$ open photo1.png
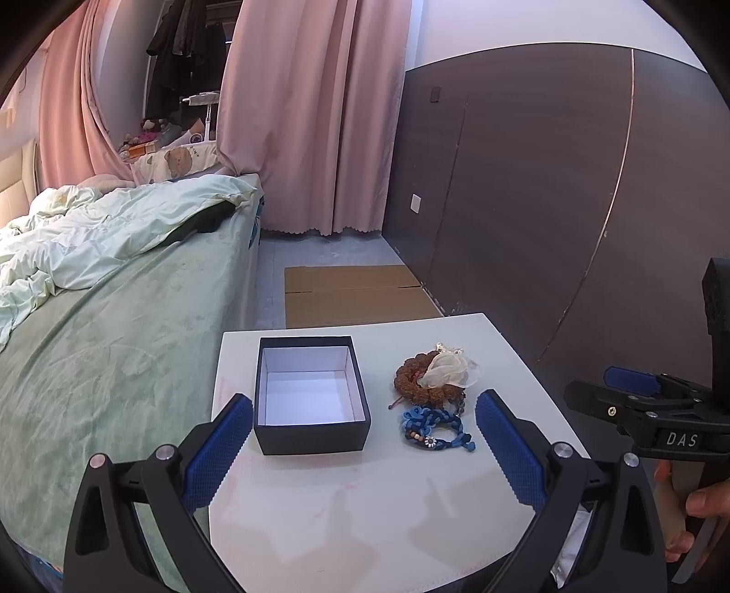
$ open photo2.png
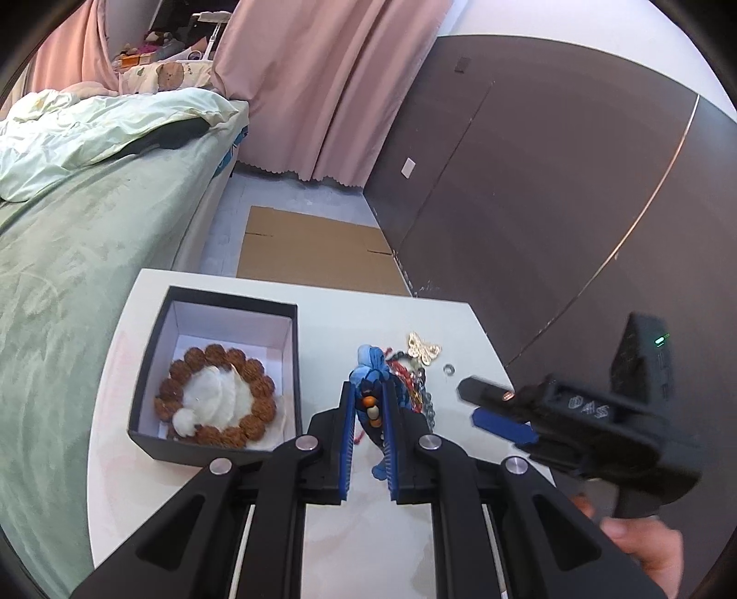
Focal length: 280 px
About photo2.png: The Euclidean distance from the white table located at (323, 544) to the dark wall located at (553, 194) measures 0.84m.
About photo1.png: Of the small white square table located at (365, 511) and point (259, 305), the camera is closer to the small white square table located at (365, 511).
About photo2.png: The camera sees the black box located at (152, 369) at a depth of 0.14m.
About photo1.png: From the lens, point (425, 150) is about 1.25m away.
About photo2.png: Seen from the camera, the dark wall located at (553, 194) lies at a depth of 0.59m.
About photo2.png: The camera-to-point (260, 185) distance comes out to 1.36m.
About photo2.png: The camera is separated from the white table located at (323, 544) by 0.15m.
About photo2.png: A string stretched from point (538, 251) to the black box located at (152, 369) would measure 0.80m.
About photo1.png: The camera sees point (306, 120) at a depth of 1.25m.
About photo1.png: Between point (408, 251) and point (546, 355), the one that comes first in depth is point (546, 355).
